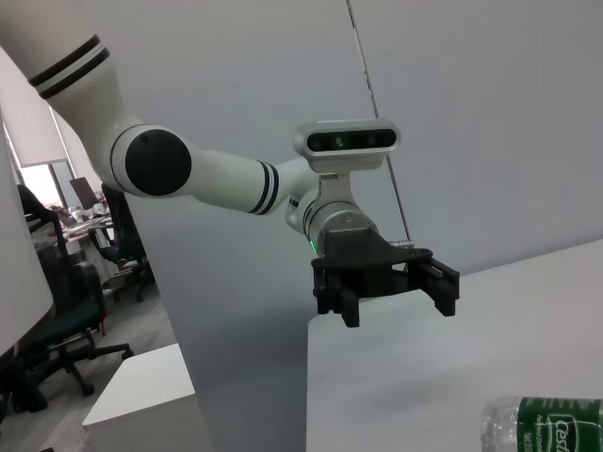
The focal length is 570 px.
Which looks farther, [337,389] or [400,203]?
[400,203]

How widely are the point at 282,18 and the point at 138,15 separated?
0.197 meters

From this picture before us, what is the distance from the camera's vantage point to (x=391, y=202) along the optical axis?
2.898ft

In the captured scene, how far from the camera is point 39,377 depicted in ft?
10.605

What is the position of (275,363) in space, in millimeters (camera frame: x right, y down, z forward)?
(-53, 222, 933)

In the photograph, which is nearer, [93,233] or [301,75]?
[301,75]

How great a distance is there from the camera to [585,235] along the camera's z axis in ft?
2.963

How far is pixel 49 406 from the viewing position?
2.974m

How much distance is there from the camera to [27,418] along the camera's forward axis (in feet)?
9.509

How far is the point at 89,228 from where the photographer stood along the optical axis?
15.878ft

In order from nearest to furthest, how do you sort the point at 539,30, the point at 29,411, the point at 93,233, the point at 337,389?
the point at 337,389
the point at 539,30
the point at 29,411
the point at 93,233

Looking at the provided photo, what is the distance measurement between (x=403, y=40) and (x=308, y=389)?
49.8 cm

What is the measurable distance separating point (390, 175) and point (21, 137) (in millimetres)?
4494

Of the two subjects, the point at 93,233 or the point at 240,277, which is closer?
the point at 240,277

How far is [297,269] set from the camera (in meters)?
0.895

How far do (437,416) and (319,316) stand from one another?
37.0 centimetres

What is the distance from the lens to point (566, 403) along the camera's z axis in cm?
40.9

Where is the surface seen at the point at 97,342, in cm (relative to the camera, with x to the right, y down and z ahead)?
(-132.0, 72.3, 360.9)

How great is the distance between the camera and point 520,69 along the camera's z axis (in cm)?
83.3

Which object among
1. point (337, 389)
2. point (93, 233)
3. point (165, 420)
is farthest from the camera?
point (93, 233)

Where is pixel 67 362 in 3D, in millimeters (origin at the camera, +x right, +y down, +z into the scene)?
(-1348, 757, 3228)

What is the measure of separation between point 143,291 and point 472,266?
13.317ft

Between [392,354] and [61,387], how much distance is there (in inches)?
117.56
